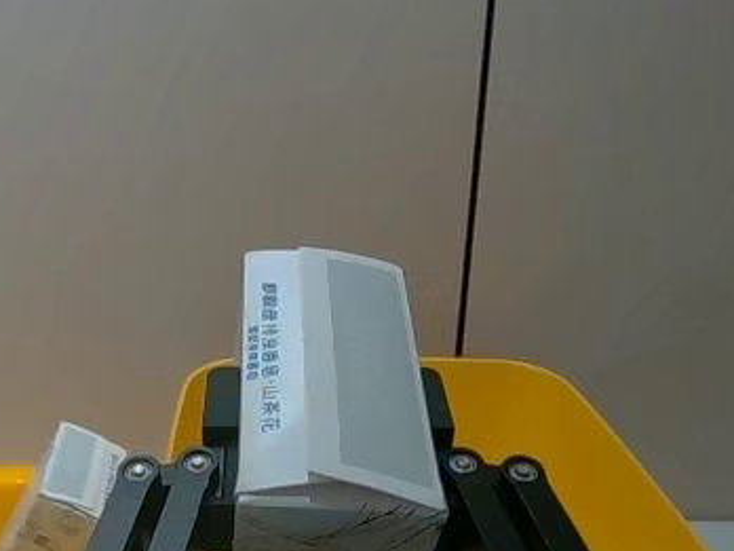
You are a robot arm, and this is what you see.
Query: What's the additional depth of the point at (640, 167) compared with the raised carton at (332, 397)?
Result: 12.2 in
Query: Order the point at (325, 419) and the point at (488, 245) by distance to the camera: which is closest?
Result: the point at (325, 419)
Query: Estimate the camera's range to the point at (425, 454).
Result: 5.8 in
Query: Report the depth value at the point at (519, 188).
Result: 18.0 in
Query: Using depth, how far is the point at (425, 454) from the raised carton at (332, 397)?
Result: 0.7 in
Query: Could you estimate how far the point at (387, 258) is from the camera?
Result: 18.2 in
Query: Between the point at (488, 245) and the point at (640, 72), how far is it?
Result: 4.7 in
